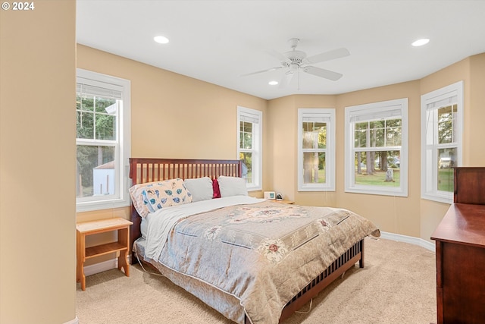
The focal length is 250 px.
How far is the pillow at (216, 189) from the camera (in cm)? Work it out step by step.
Endpoints: (215, 178), (216, 198)
Physical span: about 31.4 cm
Span in the image = sqrt((216 - 215)^2 + (198 - 178)^2) = 20 px
Depth = focal length * physical span / span in the image = 250 * 31.4 / 20 = 392.5 cm
